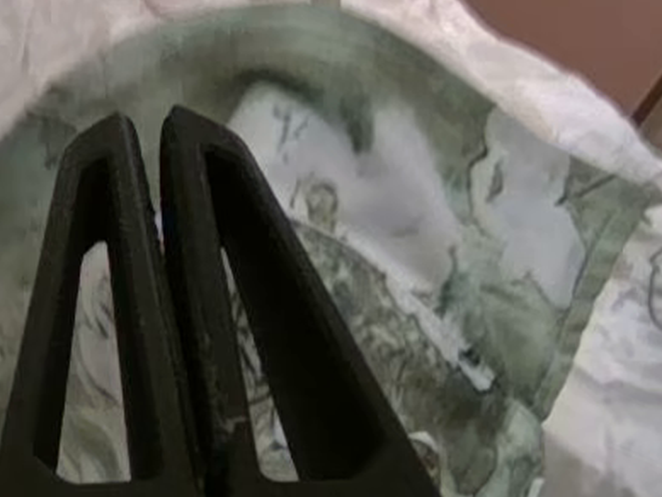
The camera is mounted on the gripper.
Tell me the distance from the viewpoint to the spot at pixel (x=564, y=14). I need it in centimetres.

269.0 centimetres

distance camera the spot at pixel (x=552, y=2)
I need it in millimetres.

2686 millimetres

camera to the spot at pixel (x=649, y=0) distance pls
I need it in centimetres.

265.0 centimetres

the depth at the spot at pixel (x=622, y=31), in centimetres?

268.4 centimetres

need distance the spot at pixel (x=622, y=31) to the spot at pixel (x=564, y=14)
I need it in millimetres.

127 millimetres

